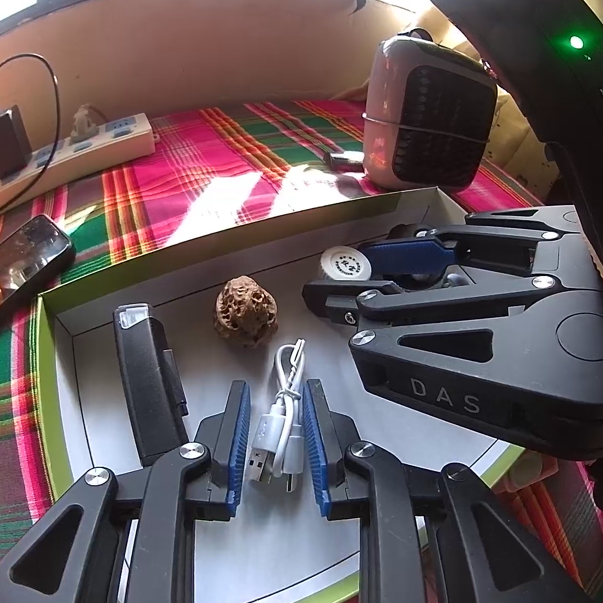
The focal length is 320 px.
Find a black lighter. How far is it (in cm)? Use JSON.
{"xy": [147, 381], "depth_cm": 10.2}
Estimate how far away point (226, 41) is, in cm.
30.0
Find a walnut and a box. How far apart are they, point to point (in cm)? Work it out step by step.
Walnut: at (245, 319), depth ~ 12.1 cm
Box: at (193, 249), depth ~ 13.6 cm
Difference in the image plane ~ 4.0 cm
Depth difference = 13.6 - 12.1 = 1.5 cm
Straight-line distance = sqrt(difference in the image plane**2 + depth difference**2) = sqrt(4.0**2 + 1.5**2) = 4.3 cm
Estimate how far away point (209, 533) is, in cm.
9.3
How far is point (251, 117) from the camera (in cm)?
32.9
